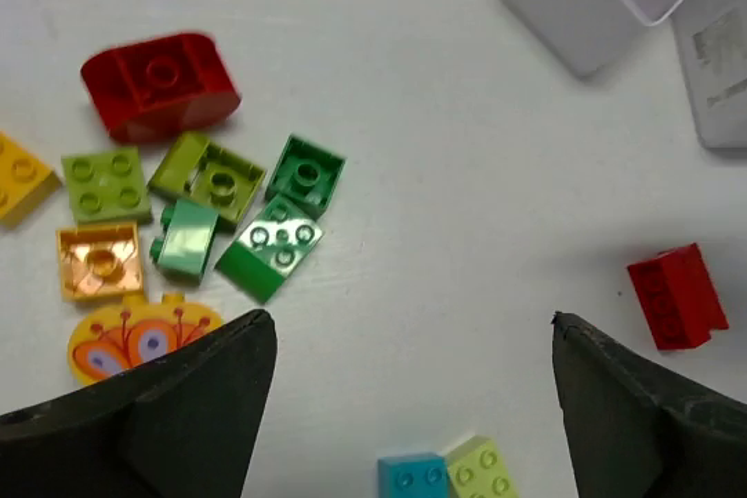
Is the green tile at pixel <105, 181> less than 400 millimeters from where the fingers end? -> yes
